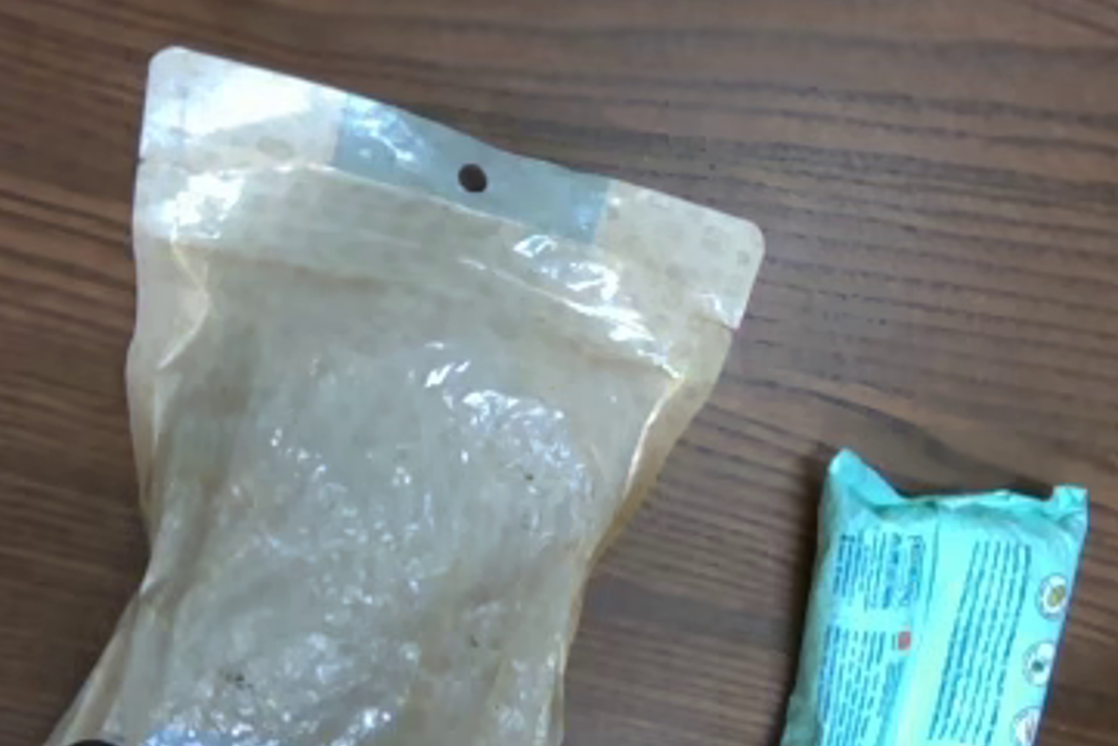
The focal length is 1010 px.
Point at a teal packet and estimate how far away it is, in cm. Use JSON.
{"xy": [946, 568], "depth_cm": 27.5}
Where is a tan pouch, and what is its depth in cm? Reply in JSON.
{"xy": [444, 311], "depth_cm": 25.0}
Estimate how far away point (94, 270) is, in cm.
26.6
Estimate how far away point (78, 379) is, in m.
0.267
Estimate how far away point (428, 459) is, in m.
0.248
